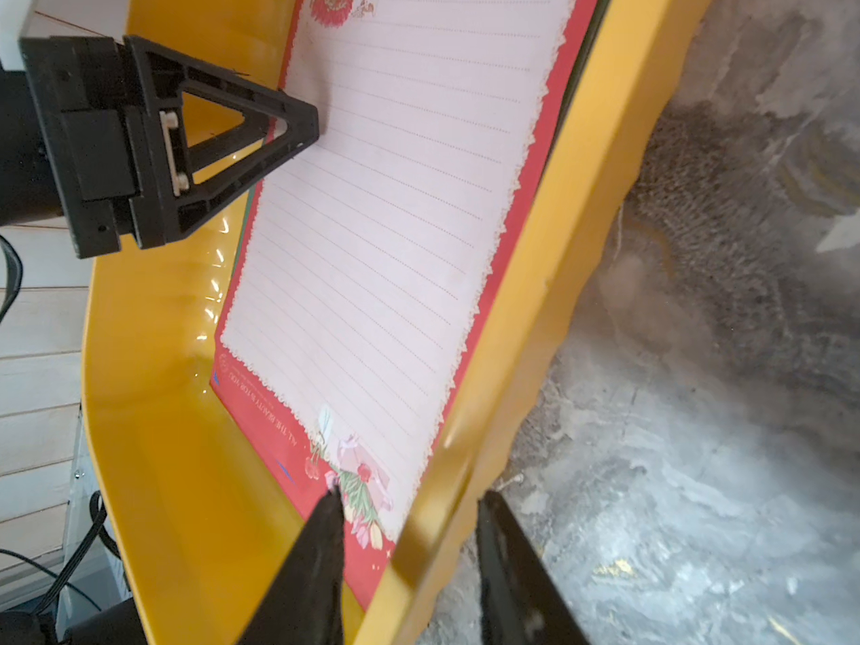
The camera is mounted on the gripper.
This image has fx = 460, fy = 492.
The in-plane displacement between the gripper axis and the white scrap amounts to 96 mm right and 49 mm up.
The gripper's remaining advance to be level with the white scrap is 31 mm.
